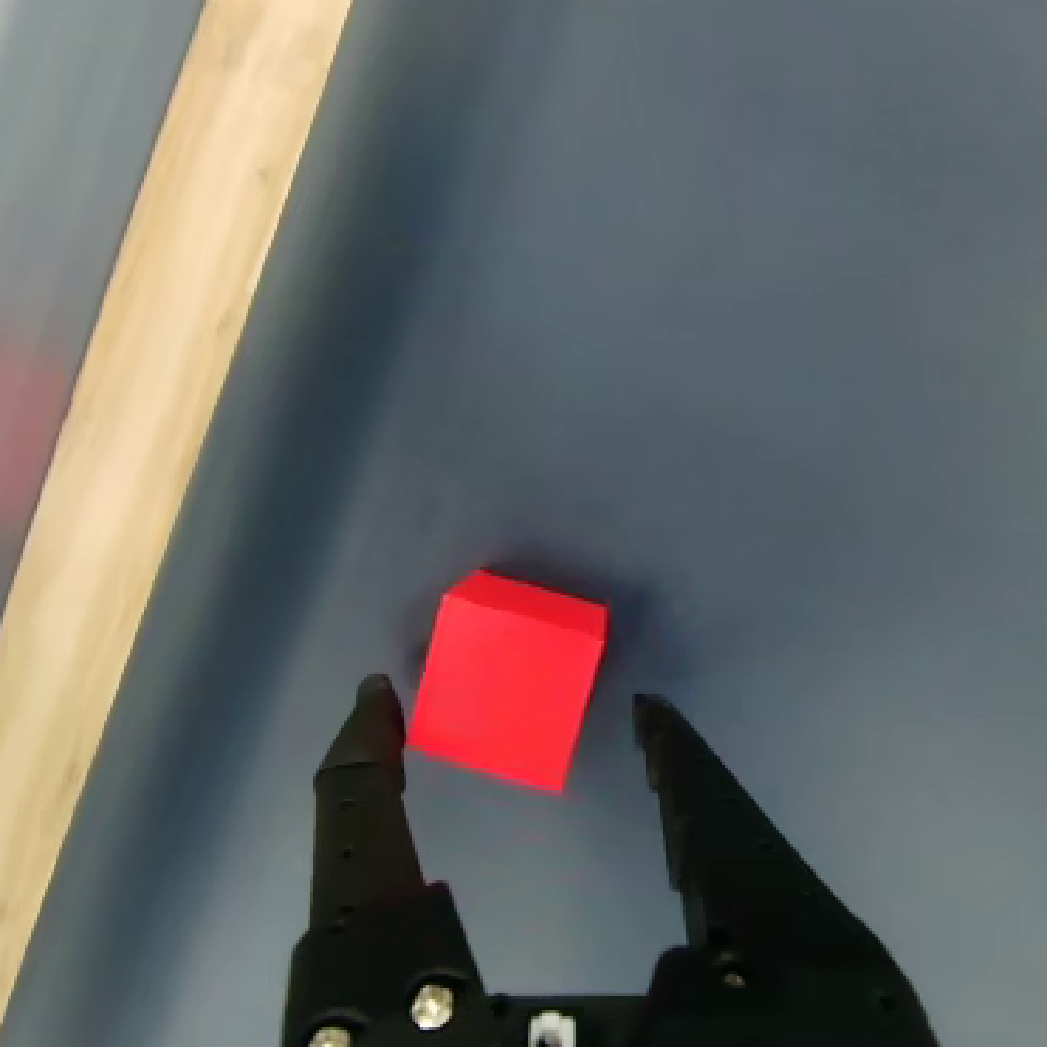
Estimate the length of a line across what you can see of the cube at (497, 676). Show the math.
True span: about 3.3 cm
Edge pixels: (426, 655), (589, 703)
Span in the image = sqrt((589 - 426)^2 + (703 - 655)^2) = 170 px
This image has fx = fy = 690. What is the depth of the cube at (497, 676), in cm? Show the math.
Depth = focal length * true span / span in the image = 690 * 3.3 / 170 = 13.4 cm
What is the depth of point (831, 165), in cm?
13.6
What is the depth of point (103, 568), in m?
0.160
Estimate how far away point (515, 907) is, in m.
0.167
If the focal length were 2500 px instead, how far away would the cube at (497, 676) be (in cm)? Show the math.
Depth = focal length * true span / span in the image = 2500 * 3.3 / 170 = 48.5 cm
